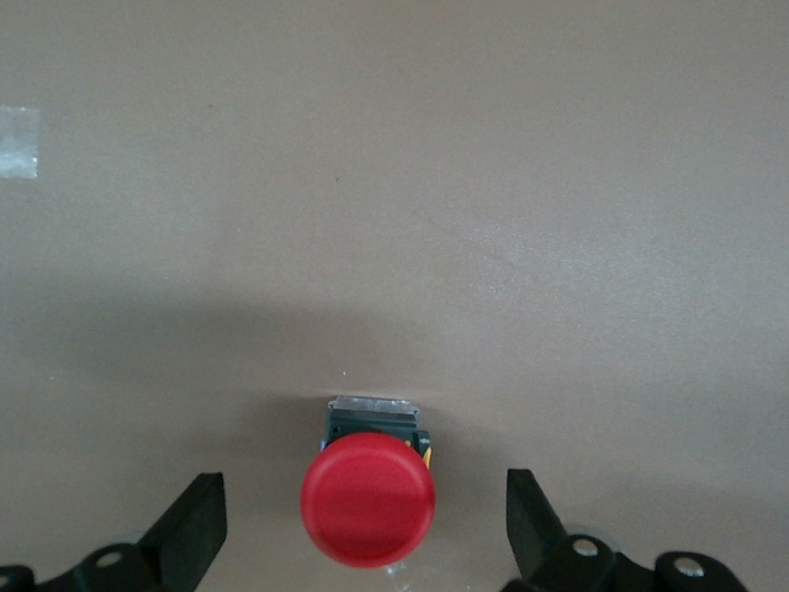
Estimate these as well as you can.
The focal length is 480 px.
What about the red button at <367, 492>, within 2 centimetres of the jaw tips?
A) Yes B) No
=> B)
